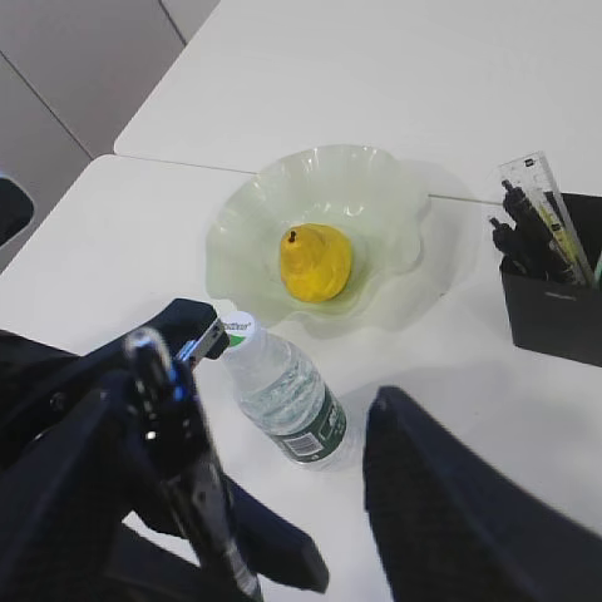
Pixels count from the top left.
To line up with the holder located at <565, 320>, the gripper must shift right.
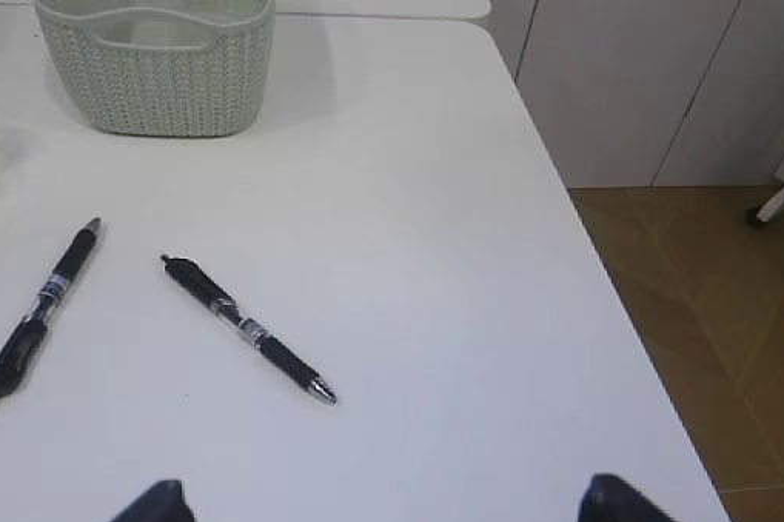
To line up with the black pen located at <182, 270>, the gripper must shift left.
